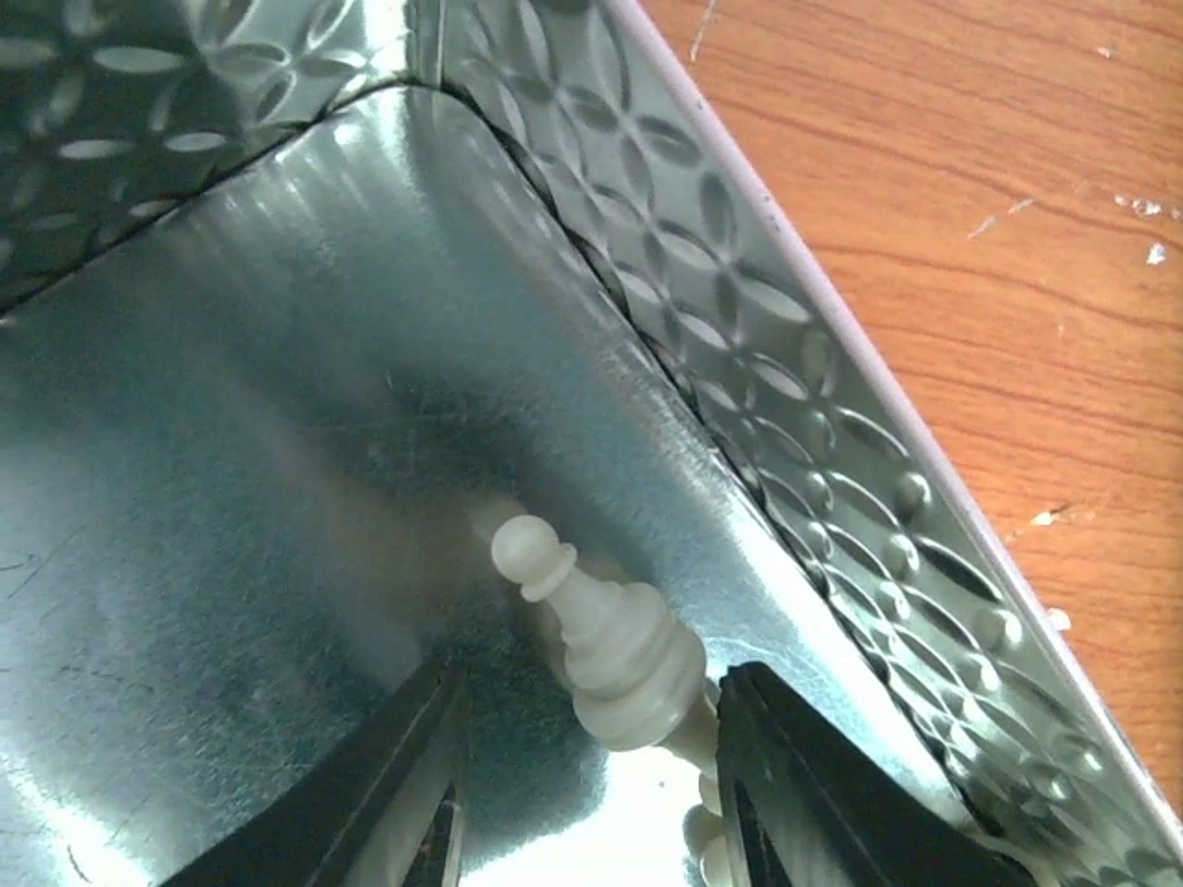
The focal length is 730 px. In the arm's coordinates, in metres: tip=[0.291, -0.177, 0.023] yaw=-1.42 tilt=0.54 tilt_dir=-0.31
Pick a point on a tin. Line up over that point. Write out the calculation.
Tin: at (370, 370)
Going straight down, the gripper lands at: (595, 710)
Gap right in the picture ≈ -0.029 m
Gap up in the picture ≈ 0.046 m
Picture right, in the arm's axes = (cos(yaw), sin(yaw)) = (cos(-1.42), sin(-1.42)) = (0.150, -0.989)
Picture up, in the arm's axes = (-sin(yaw), cos(yaw)) = (0.989, 0.150)
Move = gap right × picture right + gap up × picture up = -0.029 × (0.150, -0.989) + 0.046 × (0.989, 0.150) = (0.041, 0.036) m
Goal = tip + move = (0.291, -0.177) + (0.041, 0.036) = (0.332, -0.141) m
Distance to move = √(0.041² + 0.036²) = 0.055 m
Lined up to begin with (within 0.02 m)? 0.055 ≥ 0.02, so no
